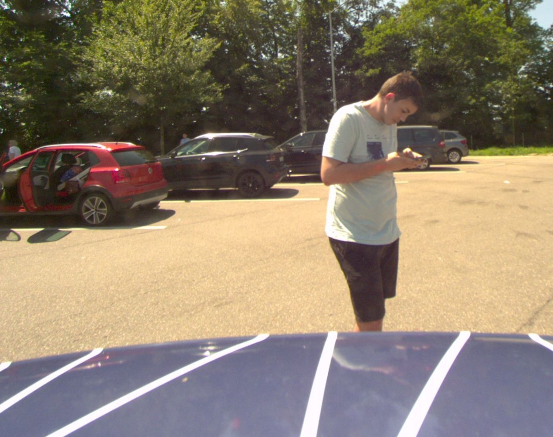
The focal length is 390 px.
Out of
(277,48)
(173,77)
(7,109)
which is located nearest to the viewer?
(173,77)

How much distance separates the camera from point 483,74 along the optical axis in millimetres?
25544

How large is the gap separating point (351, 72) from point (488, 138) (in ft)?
42.8

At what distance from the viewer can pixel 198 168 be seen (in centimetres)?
995

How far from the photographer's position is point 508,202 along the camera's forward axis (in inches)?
319

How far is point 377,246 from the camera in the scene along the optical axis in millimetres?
1986

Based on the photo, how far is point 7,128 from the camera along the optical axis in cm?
2076

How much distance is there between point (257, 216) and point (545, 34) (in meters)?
41.1

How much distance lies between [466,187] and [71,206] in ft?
30.7

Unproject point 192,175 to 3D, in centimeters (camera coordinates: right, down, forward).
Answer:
(-200, -110, 1005)

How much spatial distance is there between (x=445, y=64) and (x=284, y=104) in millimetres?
11746

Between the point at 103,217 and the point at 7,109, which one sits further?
the point at 7,109

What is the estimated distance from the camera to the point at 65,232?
7.97m

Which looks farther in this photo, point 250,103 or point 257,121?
point 250,103

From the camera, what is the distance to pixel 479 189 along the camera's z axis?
9862 mm

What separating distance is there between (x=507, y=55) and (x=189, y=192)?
22.1m

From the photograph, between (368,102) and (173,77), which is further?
(368,102)

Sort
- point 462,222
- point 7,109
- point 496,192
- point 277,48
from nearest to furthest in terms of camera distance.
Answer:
point 462,222, point 496,192, point 7,109, point 277,48

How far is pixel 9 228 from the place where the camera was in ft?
28.7

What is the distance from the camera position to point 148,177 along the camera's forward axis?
7990mm

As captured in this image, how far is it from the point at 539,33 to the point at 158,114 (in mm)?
37433

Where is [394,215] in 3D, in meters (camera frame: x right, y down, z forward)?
(0.62, -0.01, 2.01)

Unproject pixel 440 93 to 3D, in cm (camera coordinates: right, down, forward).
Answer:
(1157, -860, 2513)
